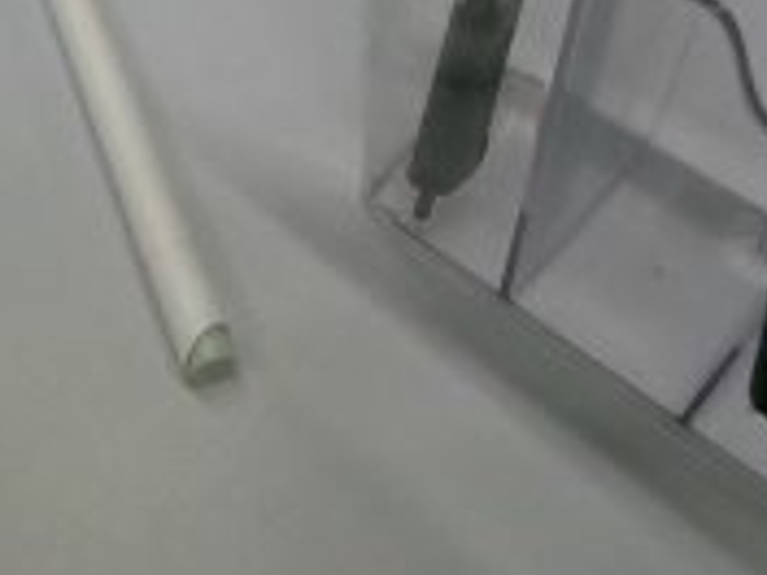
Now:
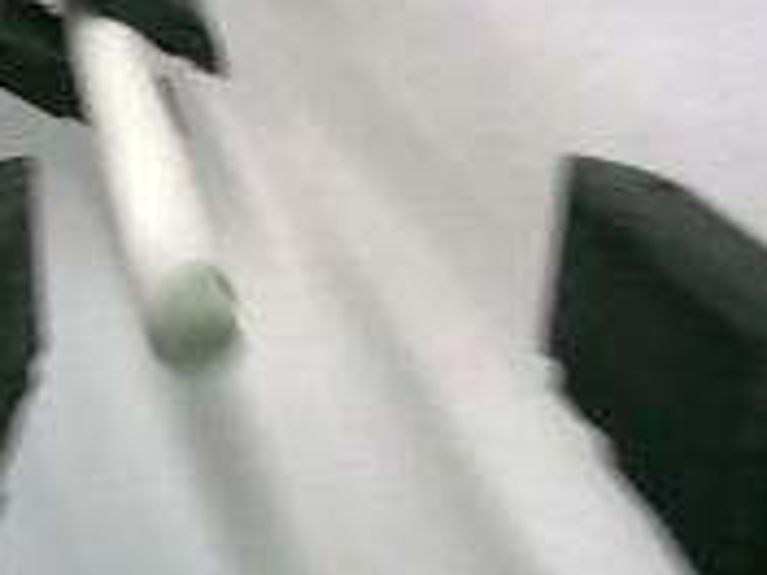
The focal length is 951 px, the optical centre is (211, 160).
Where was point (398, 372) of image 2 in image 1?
out of view
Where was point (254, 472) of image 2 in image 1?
out of view
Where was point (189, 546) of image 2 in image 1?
out of view
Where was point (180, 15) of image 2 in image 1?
moved
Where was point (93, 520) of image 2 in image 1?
out of view
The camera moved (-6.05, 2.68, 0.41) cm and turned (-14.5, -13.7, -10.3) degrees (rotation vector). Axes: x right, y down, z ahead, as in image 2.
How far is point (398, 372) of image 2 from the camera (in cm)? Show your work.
Same point in image 1: out of view, so can't triangulate
Estimated depth ≈ 18.5 cm
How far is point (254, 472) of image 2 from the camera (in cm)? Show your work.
Same point in image 1: out of view, so can't triangulate
Estimated depth ≈ 18.4 cm
